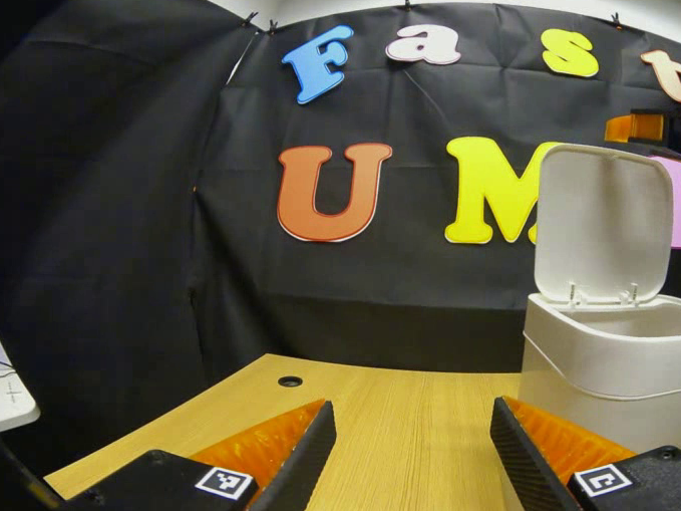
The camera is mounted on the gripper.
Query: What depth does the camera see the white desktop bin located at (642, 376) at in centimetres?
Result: The white desktop bin located at (642, 376) has a depth from the camera of 11.5 cm.
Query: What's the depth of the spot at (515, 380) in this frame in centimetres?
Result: The depth of the spot at (515, 380) is 54.6 cm.
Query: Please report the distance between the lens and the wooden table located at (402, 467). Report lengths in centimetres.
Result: The range from the camera to the wooden table located at (402, 467) is 30.9 cm.
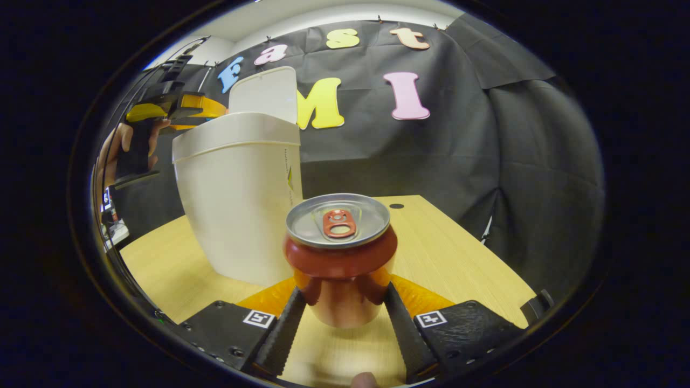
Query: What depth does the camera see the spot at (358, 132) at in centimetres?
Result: The spot at (358, 132) has a depth from the camera of 64.8 cm.
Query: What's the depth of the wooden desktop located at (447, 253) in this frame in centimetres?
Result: The depth of the wooden desktop located at (447, 253) is 28.3 cm.
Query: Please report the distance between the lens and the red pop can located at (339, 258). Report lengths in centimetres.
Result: The range from the camera to the red pop can located at (339, 258) is 7.5 cm.
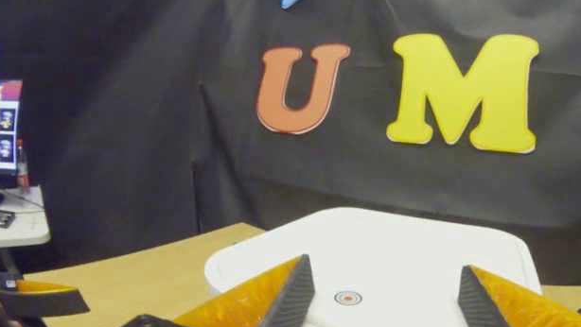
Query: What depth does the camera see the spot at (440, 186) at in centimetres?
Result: The spot at (440, 186) has a depth from the camera of 59.4 cm.
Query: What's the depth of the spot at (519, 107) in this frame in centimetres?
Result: The depth of the spot at (519, 107) is 46.3 cm.
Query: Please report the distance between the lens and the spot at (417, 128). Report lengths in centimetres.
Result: The range from the camera to the spot at (417, 128) is 62.9 cm.
